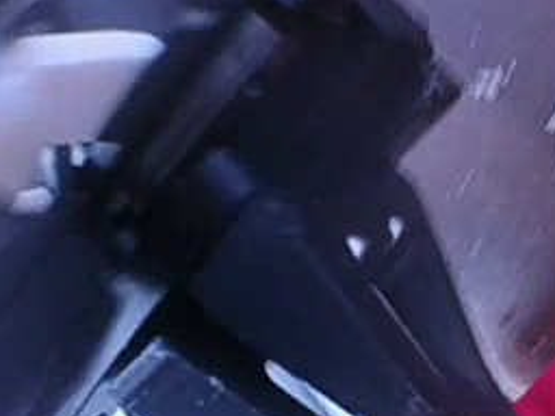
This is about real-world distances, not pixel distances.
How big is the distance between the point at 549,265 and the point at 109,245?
12.2 centimetres

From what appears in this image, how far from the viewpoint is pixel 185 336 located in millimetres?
115

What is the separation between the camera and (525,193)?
19.9 centimetres

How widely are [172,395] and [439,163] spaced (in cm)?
13.9

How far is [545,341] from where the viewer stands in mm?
182

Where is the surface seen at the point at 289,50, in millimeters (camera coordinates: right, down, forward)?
(1, -23, 109)

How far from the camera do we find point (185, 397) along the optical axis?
11.6cm

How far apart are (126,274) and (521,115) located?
0.448ft

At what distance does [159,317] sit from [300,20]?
0.050 meters

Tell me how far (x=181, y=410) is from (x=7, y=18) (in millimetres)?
79

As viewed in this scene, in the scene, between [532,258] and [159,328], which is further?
[532,258]

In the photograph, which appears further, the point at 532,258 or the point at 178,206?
the point at 532,258

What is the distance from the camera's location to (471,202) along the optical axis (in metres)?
0.215

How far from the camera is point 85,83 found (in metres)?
0.100

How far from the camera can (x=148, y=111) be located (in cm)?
11.2

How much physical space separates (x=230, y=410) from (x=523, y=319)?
10.5 cm

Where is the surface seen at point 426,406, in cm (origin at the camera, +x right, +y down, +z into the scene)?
(2.3, 3.1, 11.0)

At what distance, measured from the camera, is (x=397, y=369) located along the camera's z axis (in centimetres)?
10.8

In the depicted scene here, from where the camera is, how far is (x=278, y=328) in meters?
0.109

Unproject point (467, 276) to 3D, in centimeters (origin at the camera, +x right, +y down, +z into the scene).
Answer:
(5.5, 2.0, 20.9)
